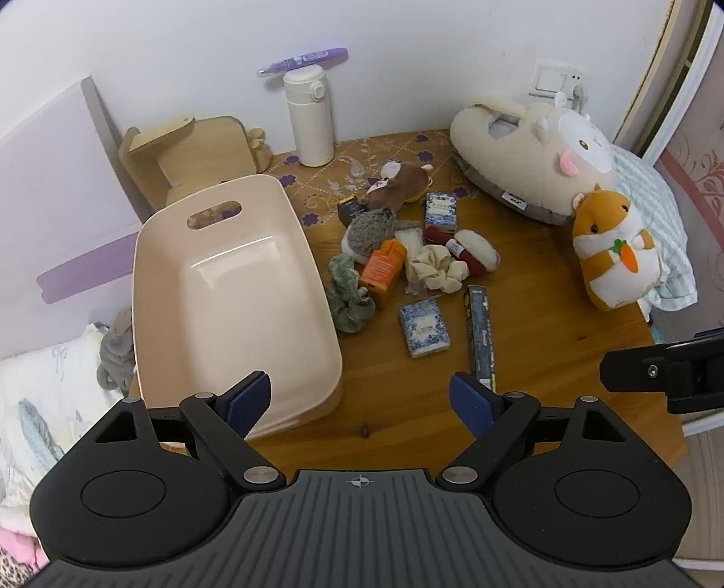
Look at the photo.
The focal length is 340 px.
**Find the difference in distance from the camera, the surface at <491, 225> versus the surface at <406, 358>. Roughly is fine.**
91 millimeters

**Camera-to-surface at <530, 111> range? Roughly is fine.**
447 millimeters

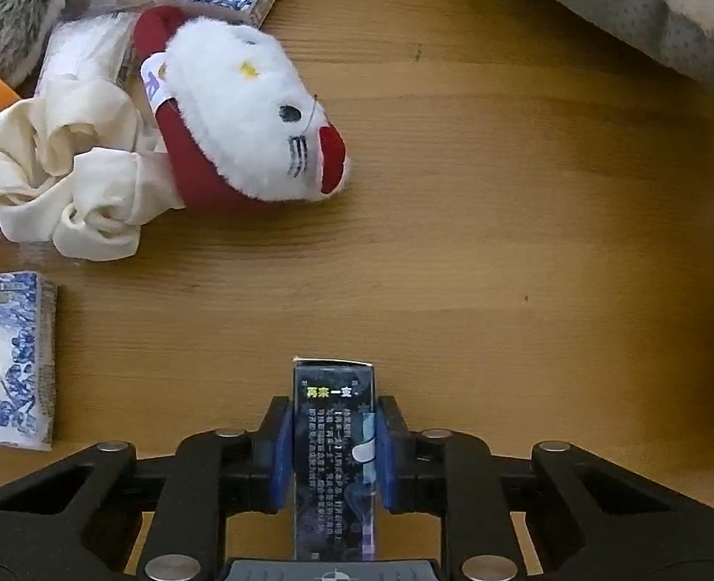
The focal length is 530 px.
**Find the difference in distance from the camera, the surface at <124, 232> versus the surface at <426, 459>. Roughly is fine.**
58 millimeters

**Camera-to-surface at <529, 222> range? Roughly is fine.**
179 millimeters

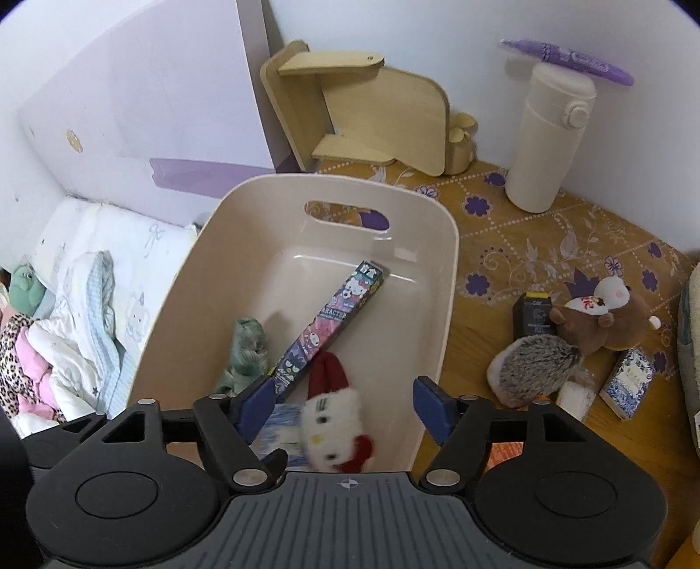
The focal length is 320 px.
**Find the difference in distance from the camera, the surface at <124, 194> versus the surface at <264, 279>. Roughly is fine.**
407 millimeters

**Camera-to-surface at <616, 367> range? Roughly is fine.**
240 millimeters

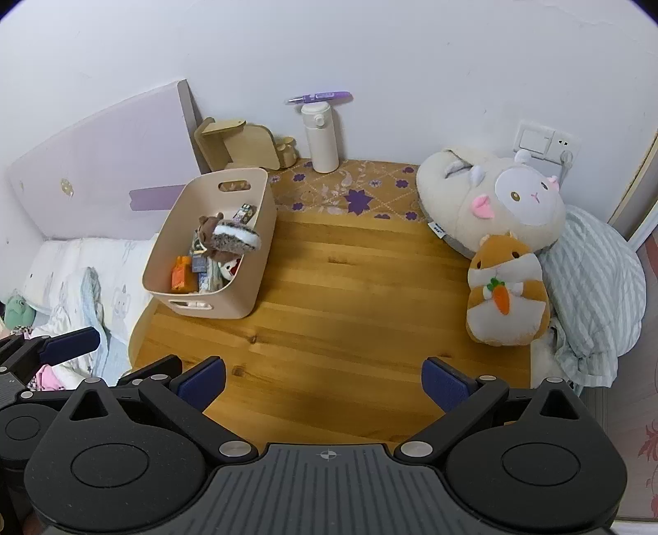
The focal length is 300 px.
**Find the difference in distance from the camera, the surface at <443, 82> versus the surface at <515, 322>. Roughly is fine.**
114 millimeters

**Camera-to-surface at <354, 35> range? Roughly is fine.**
439 millimeters

